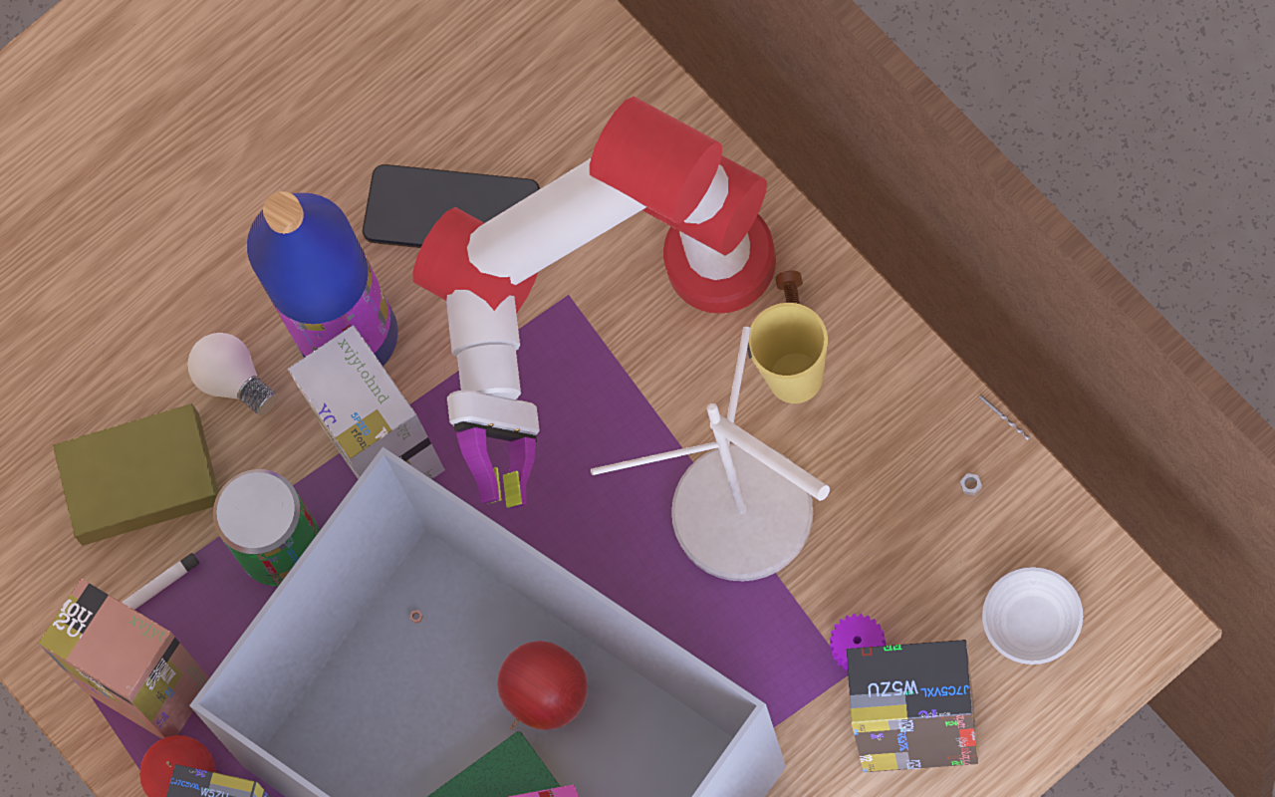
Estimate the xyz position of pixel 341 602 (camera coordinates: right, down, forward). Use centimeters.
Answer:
(-24.8, 17.1, 345.2)

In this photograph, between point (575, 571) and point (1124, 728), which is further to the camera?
point (1124, 728)

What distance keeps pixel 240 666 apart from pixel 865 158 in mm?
761

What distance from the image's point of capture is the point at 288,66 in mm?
3692

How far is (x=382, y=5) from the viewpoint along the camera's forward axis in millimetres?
3701

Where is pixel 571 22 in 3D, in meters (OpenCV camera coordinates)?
(-0.059, -0.335, 3.676)

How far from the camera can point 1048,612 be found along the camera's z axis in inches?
136.14

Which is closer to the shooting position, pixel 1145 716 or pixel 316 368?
pixel 316 368

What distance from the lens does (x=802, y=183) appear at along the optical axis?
3973 mm

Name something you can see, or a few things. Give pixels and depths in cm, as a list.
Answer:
- box (912, 705): 326.8 cm
- gear (855, 635): 344.9 cm

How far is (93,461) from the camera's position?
3.56 meters

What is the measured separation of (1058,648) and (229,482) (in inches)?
27.83

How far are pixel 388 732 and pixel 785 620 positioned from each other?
1.143 feet

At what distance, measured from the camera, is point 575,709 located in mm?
3428

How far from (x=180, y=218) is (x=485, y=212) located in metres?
0.27

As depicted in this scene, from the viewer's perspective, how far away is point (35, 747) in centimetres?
450.4

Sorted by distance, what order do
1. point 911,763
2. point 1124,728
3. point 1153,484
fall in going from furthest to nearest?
point 1124,728 → point 1153,484 → point 911,763

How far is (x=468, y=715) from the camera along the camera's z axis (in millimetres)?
3484
